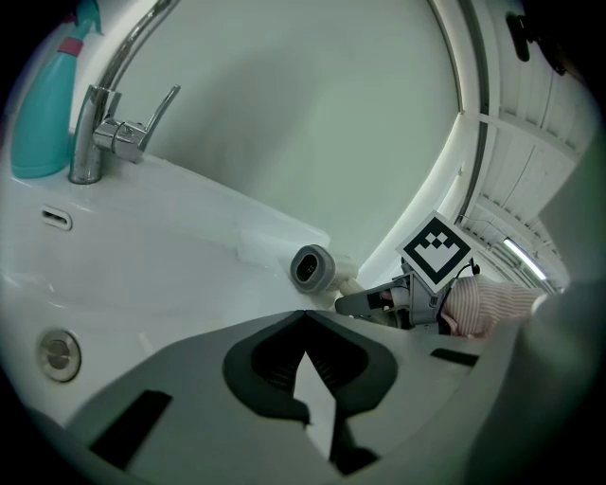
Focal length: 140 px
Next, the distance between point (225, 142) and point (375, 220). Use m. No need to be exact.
A straight line from point (225, 142) to point (375, 220) would be 0.82 m long.
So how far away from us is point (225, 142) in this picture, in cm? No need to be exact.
In camera coordinates, point (225, 142) has a depth of 28 cm.
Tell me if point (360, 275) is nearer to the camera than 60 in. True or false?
True
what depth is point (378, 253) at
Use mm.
The z-distance from the camera to point (378, 253) is 1034 mm.
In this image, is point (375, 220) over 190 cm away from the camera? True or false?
False
